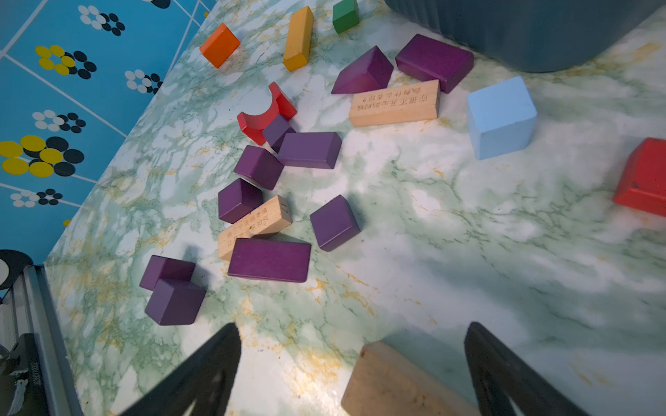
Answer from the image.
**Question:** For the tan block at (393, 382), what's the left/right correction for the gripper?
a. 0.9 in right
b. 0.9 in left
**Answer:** a

